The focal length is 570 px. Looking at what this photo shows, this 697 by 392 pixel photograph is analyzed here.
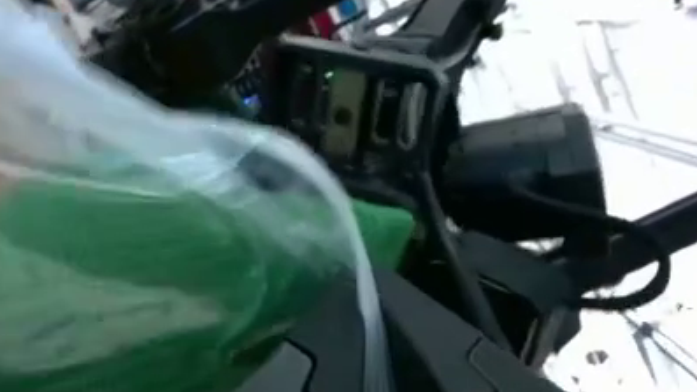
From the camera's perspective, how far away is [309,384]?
0.06 meters

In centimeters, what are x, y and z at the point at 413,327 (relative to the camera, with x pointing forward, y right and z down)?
(7.8, 0.9, 1.8)

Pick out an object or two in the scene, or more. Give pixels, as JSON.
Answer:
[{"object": "green roll", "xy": [2, 303]}]

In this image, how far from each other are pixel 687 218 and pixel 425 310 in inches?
22.07

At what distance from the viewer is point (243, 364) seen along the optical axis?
0.381 feet

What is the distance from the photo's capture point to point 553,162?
0.836 ft

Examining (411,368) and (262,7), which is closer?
(411,368)

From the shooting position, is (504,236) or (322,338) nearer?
(322,338)

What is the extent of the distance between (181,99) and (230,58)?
63mm

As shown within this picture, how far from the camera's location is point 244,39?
49.1 centimetres

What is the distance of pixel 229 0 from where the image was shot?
49.3 cm

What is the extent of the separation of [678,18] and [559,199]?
3.54m

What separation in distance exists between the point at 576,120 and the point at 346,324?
215 millimetres

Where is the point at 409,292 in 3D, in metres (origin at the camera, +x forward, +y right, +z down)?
(0.092, 0.010, 0.015)

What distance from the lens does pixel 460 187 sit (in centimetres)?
26.2

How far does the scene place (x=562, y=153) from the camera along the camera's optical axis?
0.837 feet

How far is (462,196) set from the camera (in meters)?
0.26

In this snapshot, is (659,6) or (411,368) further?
(659,6)
